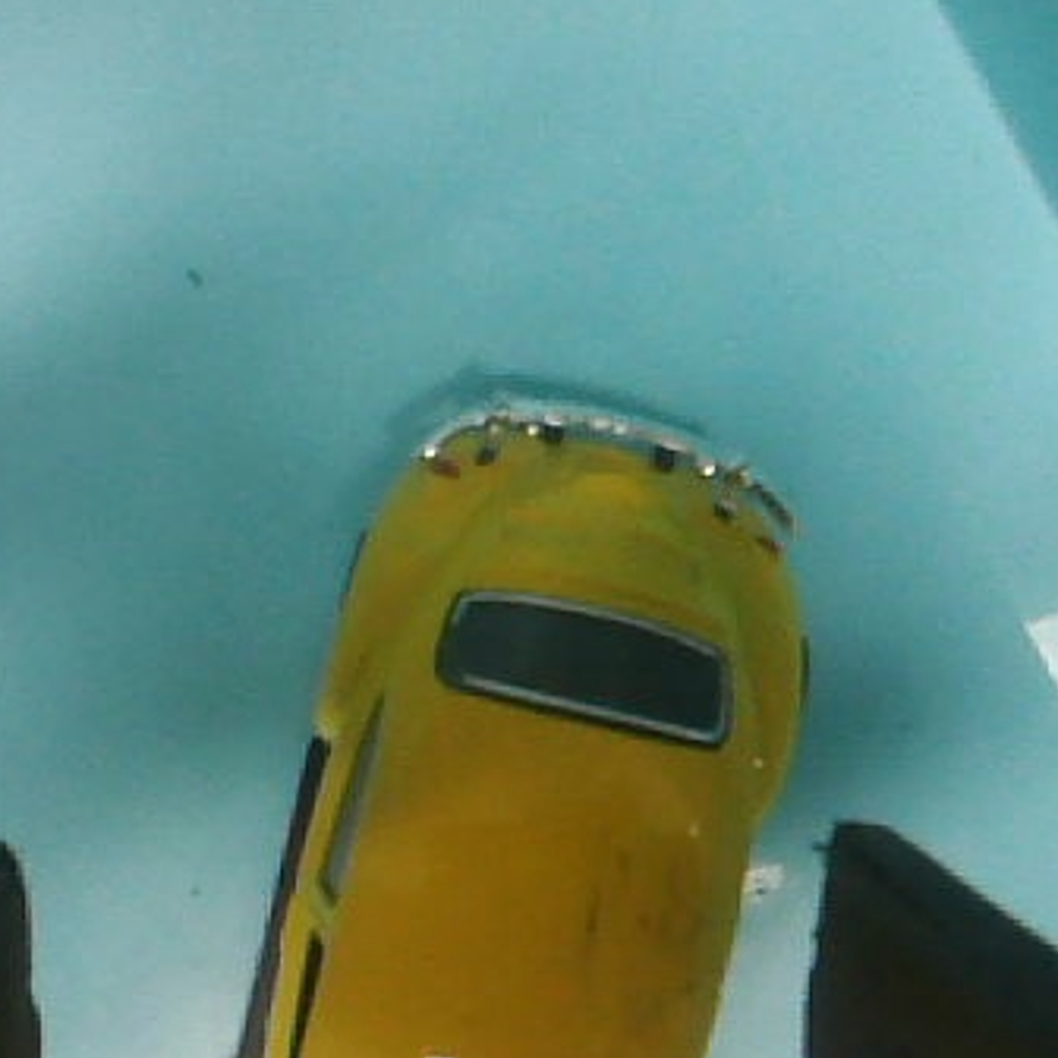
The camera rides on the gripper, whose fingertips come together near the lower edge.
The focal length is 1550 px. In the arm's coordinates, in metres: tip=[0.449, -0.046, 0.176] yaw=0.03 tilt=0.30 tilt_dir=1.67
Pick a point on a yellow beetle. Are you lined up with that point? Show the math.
Yellow beetle: pixel (568, 675)
Where the gripper would land: (406, 968)
Gap right in the picture ~ 0.014 m
Gap up in the picture ~ 0.025 m
Picture right, in the arm's axes = (cos(yaw), sin(yaw)) = (cos(0.03), sin(0.03)) = (1.000, 0.030)
Picture up, in the arm's axes = (-sin(yaw), cos(yaw)) = (-0.030, 1.000)
Move = gap right * picture right + gap up * picture up = 0.014 * (1.000, 0.030) + 0.025 * (-0.030, 1.000) = (0.013, 0.025) m
New position = tip + move = (0.449, -0.046) + (0.013, 0.025) = (0.462, -0.021) m
Length of the move = sqrt(0.013**2 + 0.025**2) = 0.028 m
Lined up (within 0.02 m)? 0.028 >= 0.02, so no
